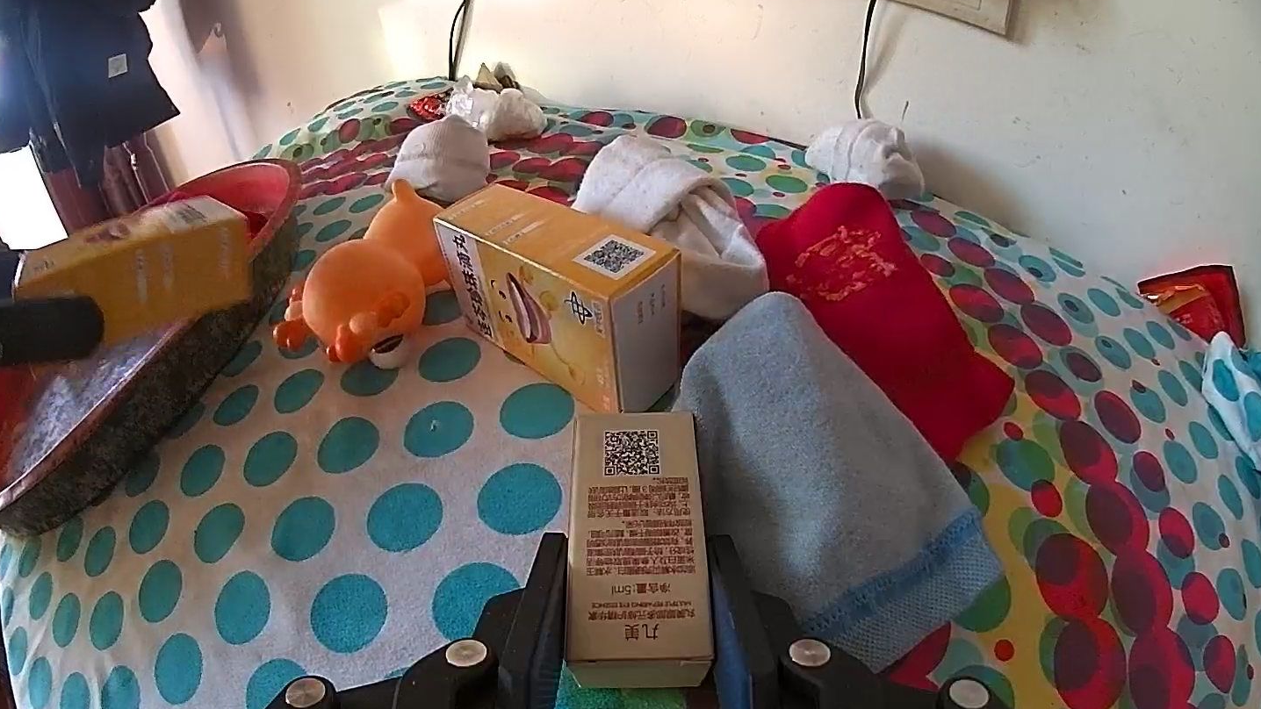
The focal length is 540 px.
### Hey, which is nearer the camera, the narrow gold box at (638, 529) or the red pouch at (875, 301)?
The narrow gold box is closest.

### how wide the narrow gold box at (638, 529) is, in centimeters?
My estimate is 2.8 centimeters.

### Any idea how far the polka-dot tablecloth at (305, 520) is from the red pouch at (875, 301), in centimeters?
About 19.1 centimeters.

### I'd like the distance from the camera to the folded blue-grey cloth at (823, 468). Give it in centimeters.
That's 11.6 centimeters.

